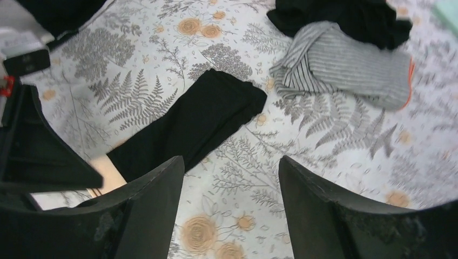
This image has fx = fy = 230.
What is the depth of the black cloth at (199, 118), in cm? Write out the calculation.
Actual span ~ 20.2 cm
Edges: (126, 179), (245, 82)
Span in the image = sqrt((245 - 126)**2 + (179 - 82)**2) = 154 px
Depth = focal length * actual span / span in the image = 230 * 20.2 / 154 = 30.2 cm
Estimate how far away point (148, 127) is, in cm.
31.9
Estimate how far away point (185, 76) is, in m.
0.35
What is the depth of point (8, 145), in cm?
19.9
